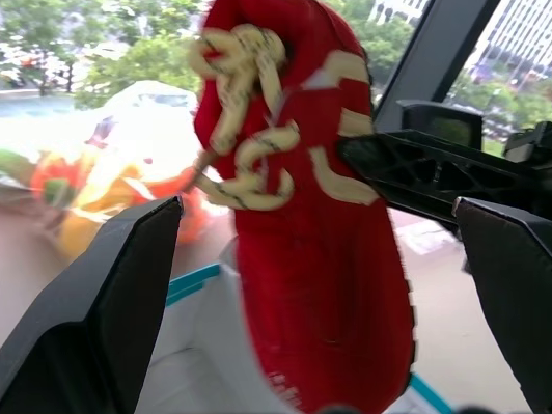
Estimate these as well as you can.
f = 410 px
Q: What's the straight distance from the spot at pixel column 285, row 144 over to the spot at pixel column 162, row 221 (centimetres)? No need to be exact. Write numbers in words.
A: Six centimetres.
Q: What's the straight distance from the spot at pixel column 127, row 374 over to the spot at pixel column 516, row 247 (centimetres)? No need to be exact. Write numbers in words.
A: Eight centimetres.
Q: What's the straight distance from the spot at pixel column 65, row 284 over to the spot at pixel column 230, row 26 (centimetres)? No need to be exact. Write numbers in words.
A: Eleven centimetres.
